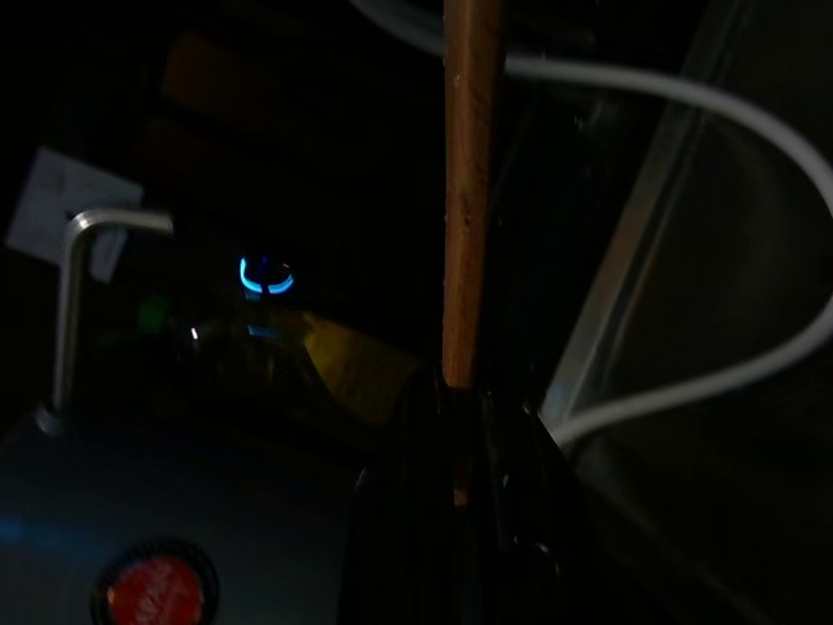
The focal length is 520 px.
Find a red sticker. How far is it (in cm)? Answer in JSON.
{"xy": [158, 591], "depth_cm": 22.4}
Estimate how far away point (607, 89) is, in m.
0.361
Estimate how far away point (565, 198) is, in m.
0.413
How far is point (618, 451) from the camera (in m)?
0.302
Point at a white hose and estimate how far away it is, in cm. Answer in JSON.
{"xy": [591, 74], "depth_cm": 33.9}
